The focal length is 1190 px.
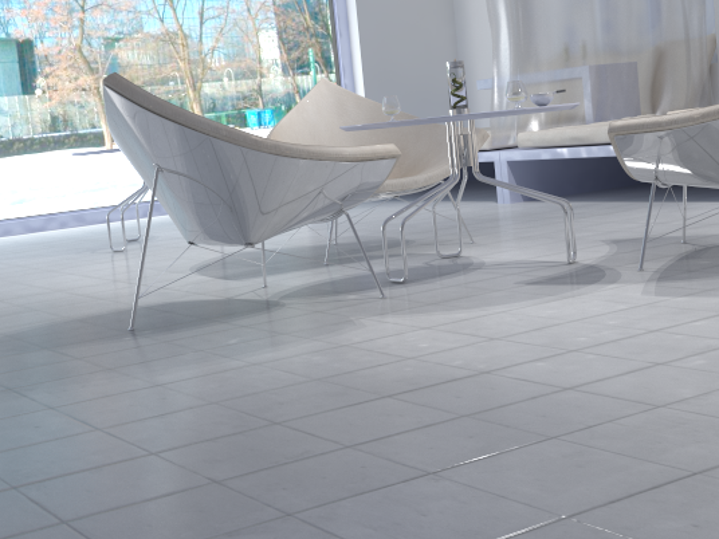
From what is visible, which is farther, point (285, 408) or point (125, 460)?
point (285, 408)

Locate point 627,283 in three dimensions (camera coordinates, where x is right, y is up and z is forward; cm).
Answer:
(77, -4, 350)

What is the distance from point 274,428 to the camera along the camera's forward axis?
7.18ft

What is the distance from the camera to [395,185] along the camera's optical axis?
4.74m

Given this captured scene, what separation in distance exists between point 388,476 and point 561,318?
1.30 metres

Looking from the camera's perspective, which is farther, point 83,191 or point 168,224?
point 83,191

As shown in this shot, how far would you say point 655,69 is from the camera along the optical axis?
752 centimetres

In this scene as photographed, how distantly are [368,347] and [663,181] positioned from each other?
1398mm

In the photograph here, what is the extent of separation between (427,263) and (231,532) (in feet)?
9.30

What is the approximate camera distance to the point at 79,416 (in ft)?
7.97

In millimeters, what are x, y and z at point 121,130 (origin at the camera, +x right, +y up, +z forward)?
(-718, 418, 3541)

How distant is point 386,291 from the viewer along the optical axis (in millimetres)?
3791

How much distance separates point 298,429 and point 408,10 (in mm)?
8069

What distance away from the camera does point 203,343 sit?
315cm

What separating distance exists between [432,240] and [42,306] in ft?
5.81

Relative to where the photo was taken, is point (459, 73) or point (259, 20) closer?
point (459, 73)

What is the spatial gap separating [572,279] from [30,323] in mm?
1729

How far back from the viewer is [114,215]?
8634 mm

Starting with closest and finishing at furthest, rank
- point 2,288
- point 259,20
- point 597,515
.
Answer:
point 597,515 → point 2,288 → point 259,20

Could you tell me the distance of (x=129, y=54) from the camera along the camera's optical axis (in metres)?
10.4

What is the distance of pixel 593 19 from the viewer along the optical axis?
7104 millimetres

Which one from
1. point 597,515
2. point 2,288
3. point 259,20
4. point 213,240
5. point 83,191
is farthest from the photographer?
point 259,20

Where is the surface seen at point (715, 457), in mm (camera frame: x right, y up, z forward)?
(521, -275, 1785)
